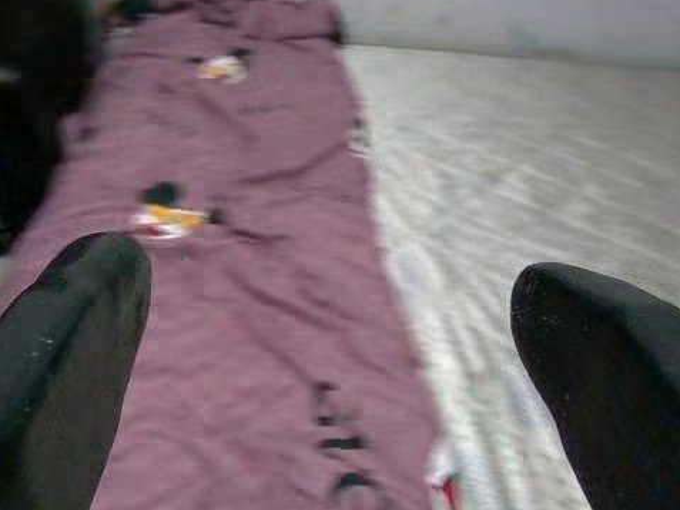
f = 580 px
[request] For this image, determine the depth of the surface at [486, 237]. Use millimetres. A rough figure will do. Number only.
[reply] 754
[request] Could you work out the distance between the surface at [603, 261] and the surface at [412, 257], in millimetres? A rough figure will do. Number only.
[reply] 245
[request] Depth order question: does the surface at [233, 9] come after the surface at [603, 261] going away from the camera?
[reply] Yep
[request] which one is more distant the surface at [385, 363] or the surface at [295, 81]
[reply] surface at [295, 81]
